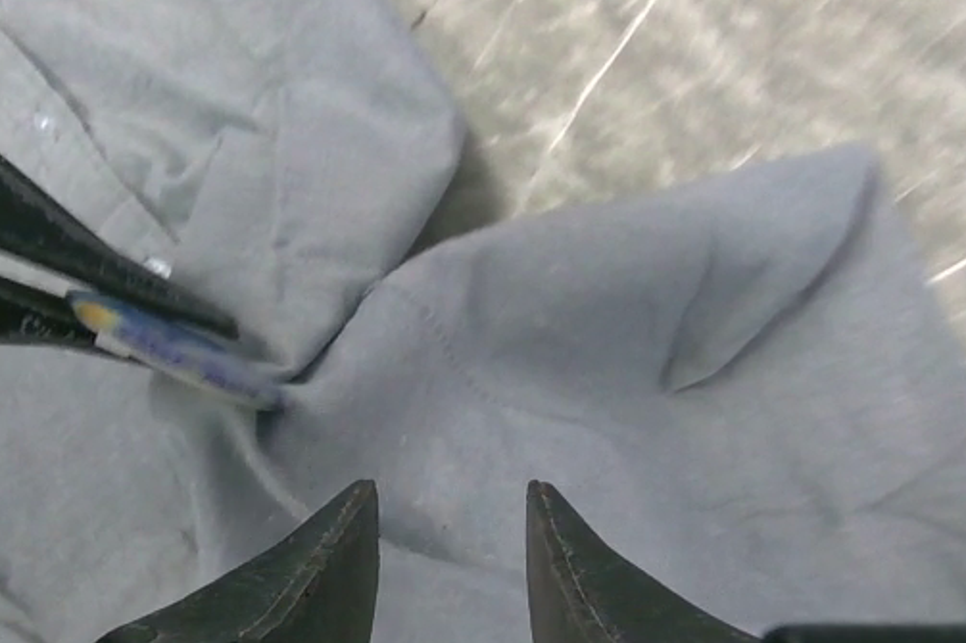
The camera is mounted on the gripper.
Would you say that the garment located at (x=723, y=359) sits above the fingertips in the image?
yes
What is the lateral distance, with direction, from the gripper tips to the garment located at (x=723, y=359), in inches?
right 3.6 in
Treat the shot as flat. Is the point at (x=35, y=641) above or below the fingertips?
below
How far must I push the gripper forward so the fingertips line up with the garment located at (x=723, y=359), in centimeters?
10.1 cm
